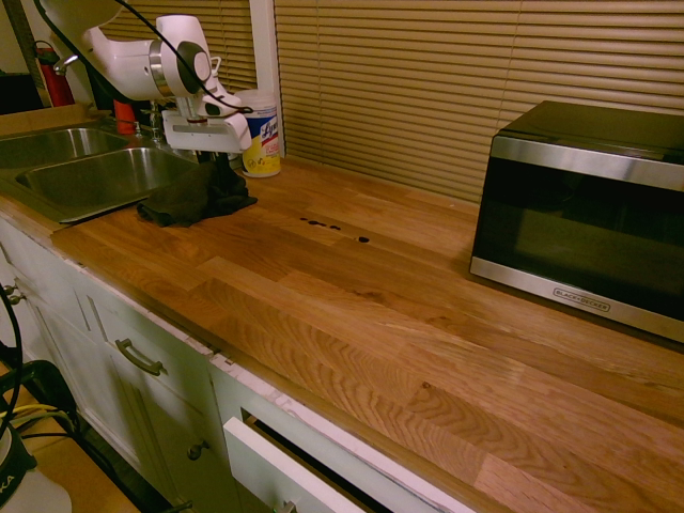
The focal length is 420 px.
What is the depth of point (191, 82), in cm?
72.4
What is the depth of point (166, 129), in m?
0.909
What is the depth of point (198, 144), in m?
0.896
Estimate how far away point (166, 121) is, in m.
0.896
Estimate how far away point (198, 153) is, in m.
0.918
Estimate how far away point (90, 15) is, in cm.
52.2
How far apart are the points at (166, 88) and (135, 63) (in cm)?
5.7
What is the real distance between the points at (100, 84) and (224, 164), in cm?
27.3
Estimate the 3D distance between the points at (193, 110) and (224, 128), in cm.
6.5
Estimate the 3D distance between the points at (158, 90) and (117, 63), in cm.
7.2
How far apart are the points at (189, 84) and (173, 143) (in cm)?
23.0
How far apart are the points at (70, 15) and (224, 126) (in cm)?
34.0
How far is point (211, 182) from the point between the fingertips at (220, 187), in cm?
2.4
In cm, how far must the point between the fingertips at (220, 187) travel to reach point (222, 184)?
2.7
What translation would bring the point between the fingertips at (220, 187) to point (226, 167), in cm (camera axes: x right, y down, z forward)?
2.1, -3.9, -3.4
